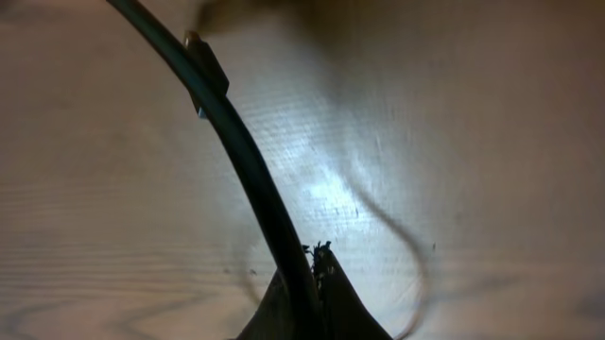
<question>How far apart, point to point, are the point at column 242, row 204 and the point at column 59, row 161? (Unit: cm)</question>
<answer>They're about 10.7 centimeters apart.</answer>
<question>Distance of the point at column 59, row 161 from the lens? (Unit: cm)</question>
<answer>Depth: 17.2 centimeters.</answer>
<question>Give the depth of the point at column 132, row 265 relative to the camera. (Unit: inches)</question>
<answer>I'd say 8.3 inches.</answer>
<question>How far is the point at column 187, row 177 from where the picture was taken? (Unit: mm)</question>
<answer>About 169 millimeters.</answer>
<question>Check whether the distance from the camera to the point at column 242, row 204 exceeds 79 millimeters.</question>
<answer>Yes.</answer>
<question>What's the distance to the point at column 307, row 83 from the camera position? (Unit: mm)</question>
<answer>Roughly 137 millimeters from the viewpoint.</answer>
